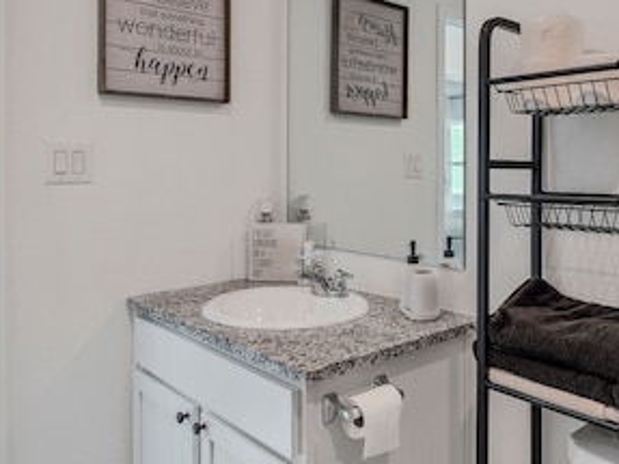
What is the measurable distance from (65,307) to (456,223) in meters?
1.15

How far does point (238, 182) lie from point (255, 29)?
1.80 ft

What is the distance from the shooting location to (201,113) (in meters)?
2.11

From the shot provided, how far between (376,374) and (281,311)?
1.91 feet

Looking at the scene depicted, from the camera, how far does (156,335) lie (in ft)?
6.28

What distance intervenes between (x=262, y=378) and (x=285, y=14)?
136cm

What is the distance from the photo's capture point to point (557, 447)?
1.41 meters

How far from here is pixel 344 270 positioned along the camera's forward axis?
200 centimetres

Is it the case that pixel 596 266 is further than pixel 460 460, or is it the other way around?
pixel 460 460

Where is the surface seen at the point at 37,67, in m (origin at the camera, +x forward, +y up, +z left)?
(1.84, 0.47, 0.75)

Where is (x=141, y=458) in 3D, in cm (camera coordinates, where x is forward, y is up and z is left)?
(203, -66, 47)

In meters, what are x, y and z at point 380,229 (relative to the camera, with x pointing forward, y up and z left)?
(1.89, 0.01, -0.23)

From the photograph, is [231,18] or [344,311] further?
[231,18]

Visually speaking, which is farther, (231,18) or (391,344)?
(231,18)

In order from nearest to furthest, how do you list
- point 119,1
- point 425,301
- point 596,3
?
point 596,3 → point 425,301 → point 119,1

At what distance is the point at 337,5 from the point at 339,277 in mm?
897

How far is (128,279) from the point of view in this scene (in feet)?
6.69

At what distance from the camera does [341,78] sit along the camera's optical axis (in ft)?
6.52

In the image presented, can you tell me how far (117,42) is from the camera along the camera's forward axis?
1.93 meters

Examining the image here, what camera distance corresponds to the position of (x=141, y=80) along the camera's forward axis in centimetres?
197

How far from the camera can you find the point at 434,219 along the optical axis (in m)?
1.69

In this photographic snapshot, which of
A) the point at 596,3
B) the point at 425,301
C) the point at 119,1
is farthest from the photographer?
the point at 119,1

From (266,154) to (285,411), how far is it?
1126 millimetres
